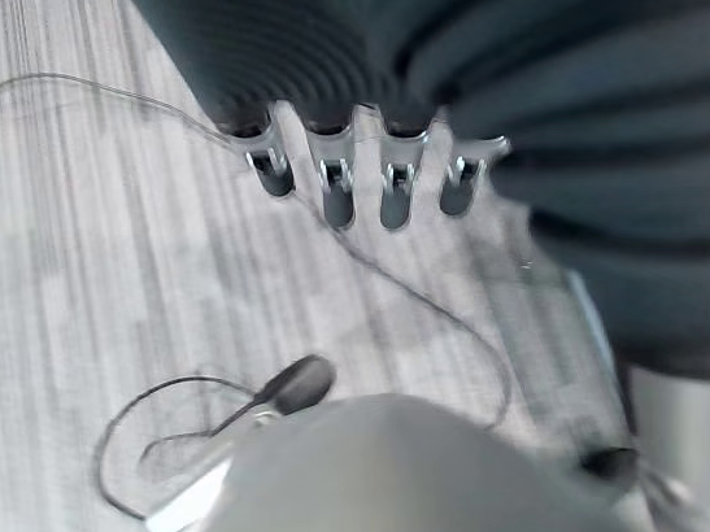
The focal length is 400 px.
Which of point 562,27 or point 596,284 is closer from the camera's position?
point 562,27

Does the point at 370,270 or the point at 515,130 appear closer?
the point at 515,130

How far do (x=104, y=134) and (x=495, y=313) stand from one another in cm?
74.0

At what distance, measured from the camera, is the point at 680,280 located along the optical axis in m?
0.081

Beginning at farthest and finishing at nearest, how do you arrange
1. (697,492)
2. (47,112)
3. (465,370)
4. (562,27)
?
1. (47,112)
2. (465,370)
3. (697,492)
4. (562,27)

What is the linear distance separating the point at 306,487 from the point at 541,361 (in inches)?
23.17

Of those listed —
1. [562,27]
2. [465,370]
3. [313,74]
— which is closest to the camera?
[562,27]

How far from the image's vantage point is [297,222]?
0.692 meters

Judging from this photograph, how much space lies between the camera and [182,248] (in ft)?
2.280

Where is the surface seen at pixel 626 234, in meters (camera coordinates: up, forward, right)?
(0.006, 0.070, 0.049)

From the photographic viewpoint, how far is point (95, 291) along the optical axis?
0.689 metres

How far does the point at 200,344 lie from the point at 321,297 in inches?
8.05

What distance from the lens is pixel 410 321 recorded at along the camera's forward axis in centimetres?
65.0

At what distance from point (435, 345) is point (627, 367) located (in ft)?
1.764

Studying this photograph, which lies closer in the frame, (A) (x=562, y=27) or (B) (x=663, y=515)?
(A) (x=562, y=27)

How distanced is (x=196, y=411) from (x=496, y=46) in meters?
0.691

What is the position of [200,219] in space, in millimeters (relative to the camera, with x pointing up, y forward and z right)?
(77, 703, -260)

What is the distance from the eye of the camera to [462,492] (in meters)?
0.121

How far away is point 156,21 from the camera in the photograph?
80mm

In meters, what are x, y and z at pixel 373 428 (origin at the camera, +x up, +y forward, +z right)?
(-0.060, 0.147, 0.007)

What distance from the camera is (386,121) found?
11.6 cm

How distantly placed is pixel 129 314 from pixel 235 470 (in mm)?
521

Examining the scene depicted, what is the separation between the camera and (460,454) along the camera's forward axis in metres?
0.135
